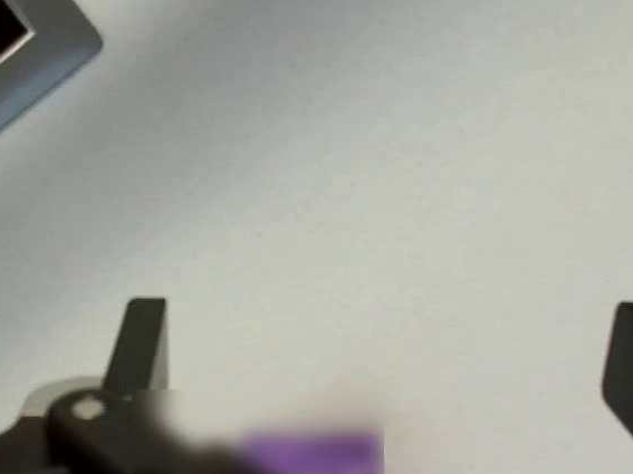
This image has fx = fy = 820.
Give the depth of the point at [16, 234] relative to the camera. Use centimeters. The depth is 26.8 centimeters.
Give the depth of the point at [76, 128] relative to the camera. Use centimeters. The depth is 26.2 centimeters.
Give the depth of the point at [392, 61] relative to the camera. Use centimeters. The depth is 25.9 centimeters.
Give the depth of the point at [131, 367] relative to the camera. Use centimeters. The depth is 12.7 centimeters.
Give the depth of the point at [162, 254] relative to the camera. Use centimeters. The depth is 27.0 centimeters.
